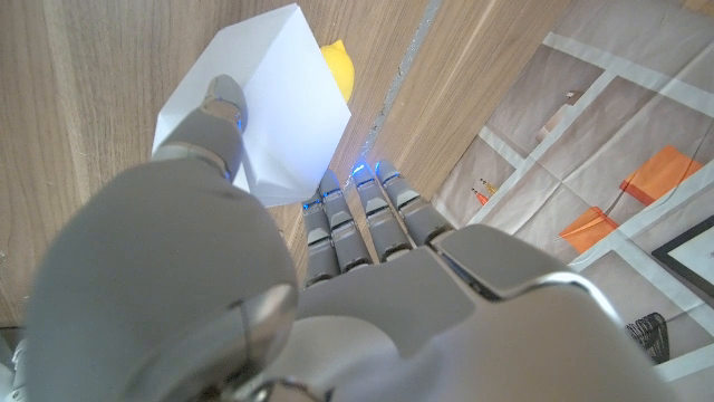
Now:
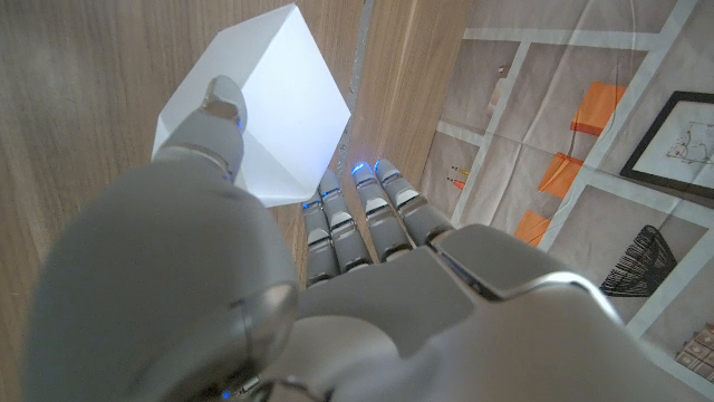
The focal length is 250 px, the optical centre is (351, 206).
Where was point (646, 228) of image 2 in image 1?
[654, 315]
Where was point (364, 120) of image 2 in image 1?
[404, 105]
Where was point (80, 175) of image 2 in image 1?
[117, 92]
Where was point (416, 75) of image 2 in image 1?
[475, 71]
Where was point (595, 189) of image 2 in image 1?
[618, 257]
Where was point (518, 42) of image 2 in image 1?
[601, 70]
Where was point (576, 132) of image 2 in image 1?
[624, 192]
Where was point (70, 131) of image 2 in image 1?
[112, 46]
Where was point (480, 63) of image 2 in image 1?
[550, 78]
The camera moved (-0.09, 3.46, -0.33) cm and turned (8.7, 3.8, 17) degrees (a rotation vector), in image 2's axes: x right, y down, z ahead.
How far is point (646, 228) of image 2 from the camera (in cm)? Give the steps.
Same point in image 1: (654, 315)
Lens distortion: small, but non-square pixels can throw off triangulation
Depth by eye ≈ 34.0 cm
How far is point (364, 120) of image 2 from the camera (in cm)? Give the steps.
Same point in image 1: (404, 105)
Lens distortion: small, but non-square pixels can throw off triangulation
Depth by eye ≈ 43.3 cm
